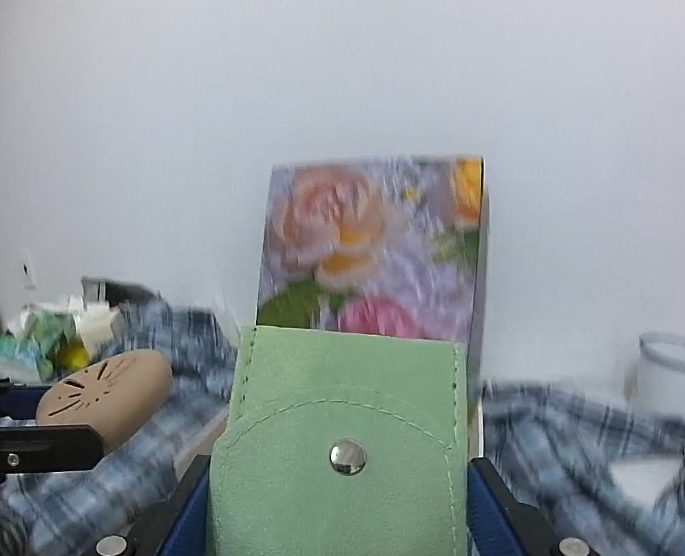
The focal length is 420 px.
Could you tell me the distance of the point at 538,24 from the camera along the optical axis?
0.459 m

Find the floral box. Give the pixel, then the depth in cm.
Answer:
(373, 250), 52.9 cm

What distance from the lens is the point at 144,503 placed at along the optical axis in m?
0.295

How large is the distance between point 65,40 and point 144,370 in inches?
41.13

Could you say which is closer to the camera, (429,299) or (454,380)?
(454,380)

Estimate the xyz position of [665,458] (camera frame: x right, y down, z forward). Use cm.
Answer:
(35.3, 17.5, 32.7)

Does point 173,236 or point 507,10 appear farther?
point 173,236

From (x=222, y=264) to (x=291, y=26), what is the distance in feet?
1.357

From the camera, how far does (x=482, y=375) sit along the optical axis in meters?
0.578

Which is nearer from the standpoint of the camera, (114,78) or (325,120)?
(325,120)

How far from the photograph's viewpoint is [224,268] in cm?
70.3

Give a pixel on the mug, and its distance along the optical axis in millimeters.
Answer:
(673, 378), 349 millimeters

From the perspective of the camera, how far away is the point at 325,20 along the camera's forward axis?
0.558 metres

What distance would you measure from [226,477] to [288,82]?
617mm

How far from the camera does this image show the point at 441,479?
0.327 feet

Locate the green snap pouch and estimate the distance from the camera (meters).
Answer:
(339, 505), 0.095 meters

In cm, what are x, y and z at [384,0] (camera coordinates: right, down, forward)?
(6.0, -41.3, 52.3)

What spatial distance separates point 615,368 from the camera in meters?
0.501

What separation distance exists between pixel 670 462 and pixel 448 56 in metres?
0.566

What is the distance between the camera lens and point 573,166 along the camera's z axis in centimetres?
48.5
